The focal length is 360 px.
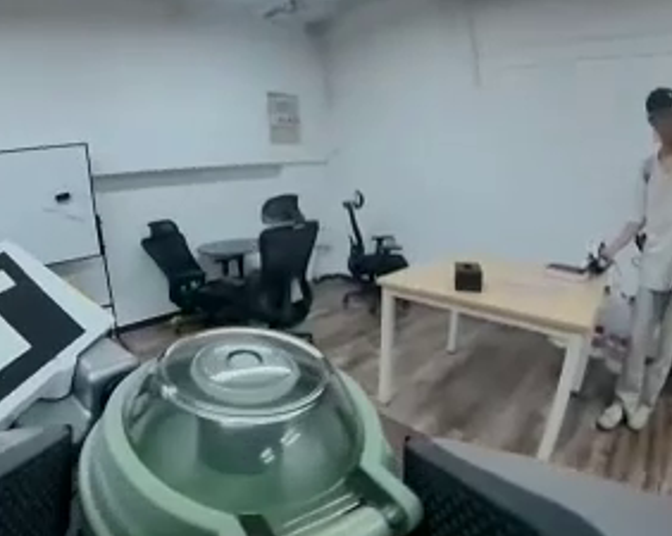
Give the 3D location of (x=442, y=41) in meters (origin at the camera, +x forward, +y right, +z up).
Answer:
(3.173, 1.098, 2.103)

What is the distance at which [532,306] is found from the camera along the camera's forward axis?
1568 millimetres

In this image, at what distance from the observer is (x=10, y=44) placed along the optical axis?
1740mm

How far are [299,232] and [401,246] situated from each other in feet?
5.919

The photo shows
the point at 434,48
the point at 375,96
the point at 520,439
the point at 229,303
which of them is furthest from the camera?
the point at 375,96

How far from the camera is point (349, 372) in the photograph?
256.2 centimetres

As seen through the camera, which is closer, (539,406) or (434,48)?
(539,406)

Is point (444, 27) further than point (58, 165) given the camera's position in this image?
Yes

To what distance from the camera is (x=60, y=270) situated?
2343 mm

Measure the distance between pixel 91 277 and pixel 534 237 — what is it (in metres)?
3.831

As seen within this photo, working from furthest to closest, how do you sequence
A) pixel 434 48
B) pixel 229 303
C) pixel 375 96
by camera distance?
1. pixel 375 96
2. pixel 434 48
3. pixel 229 303

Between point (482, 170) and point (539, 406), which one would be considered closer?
point (539, 406)

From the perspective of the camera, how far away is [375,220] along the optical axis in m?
4.200

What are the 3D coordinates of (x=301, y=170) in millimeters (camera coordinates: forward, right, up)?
(4139, -376, 1145)

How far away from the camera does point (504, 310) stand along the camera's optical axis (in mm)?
1571

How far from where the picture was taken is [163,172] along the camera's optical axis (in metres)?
2.960

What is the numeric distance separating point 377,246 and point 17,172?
3495 mm

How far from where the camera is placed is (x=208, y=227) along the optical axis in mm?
3396

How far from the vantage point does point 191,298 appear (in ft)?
9.349

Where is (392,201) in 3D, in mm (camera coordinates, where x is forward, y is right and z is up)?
(4014, 624, 725)

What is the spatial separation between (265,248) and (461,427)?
5.086 ft

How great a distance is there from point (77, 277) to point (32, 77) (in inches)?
67.71

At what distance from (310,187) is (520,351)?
2791mm
